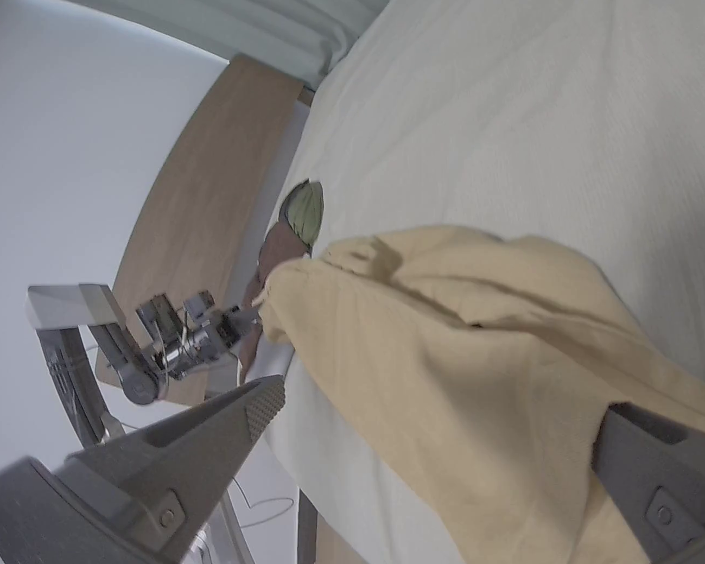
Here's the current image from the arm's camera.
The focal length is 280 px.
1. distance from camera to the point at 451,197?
Roughly 23.3 cm.
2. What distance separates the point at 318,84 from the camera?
Roughly 121.3 cm.
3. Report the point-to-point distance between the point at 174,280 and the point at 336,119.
Roughly 76.6 cm.
